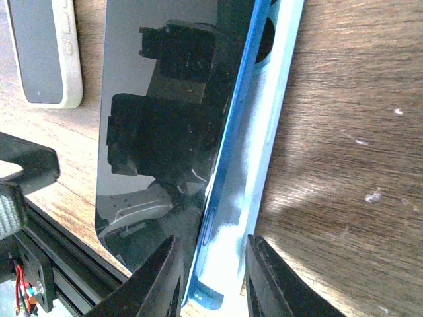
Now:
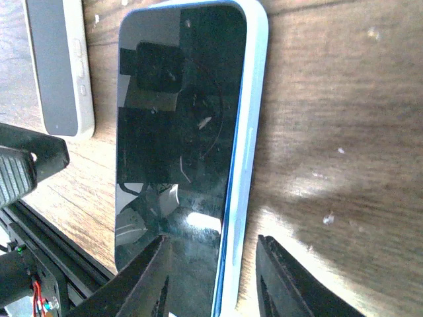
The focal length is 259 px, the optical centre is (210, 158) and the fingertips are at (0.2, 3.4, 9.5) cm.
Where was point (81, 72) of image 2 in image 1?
[66, 27]
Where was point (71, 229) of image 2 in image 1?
[56, 210]
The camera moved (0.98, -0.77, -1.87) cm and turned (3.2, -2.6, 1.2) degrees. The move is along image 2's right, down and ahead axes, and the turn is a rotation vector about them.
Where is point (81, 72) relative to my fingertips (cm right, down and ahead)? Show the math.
Same point in image 1: (66, 27)
Lens distortion: small
Corrected for the turn = (66, 27) rotated by (-3.2, 2.6, -1.2) degrees = (82, 50)
Shift in y = 50 - 72 = -22 px
Pixels from centre = 50 - 158 = -108 px
Depth = (focal length * move down - pixels from centre * move ahead) / shift = (259 * (-0.77) - (-108) * (-1.87)) / (-22) = (-199.43 - 201.96) / (-22) = -401.39 / (-22) = 18.2 cm
Right of the camera = (x - centre x) * depth / focal length = (81 - 210) * 18.2 / 259 = -9.1 cm
Down from the camera = (y - centre y) * depth / focal length = (72 - 158) * 18.2 / 259 = -6.0 cm
From the fingertips = (right, down, depth) - fingertips = (-9.1, -6.0, 18.2) - (0.2, 3.4, 9.5) = (-9.3, -9.4, 8.7) cm
Would the fingertips close on that exact spot? no
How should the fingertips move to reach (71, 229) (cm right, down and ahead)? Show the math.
Same point in image 1: (56, 210)
Lens distortion: small
Corrected for the turn = (56, 210) rotated by (-3.2, 2.6, -1.2) degrees = (71, 227)
Shift in y = 227 - 229 = -2 px, too small to triangulate
Estimated depth ≈ 26.1 cm
Right of the camera ≈ -14.2 cm
Down from the camera ≈ 7.3 cm
From the fingertips = (right, down, depth) - fingertips = (-14.2, 7.3, 26.1) - (0.2, 3.4, 9.5) = (-14.4, 3.9, 16.6) cm
Would the fingertips close on that exact spot? no
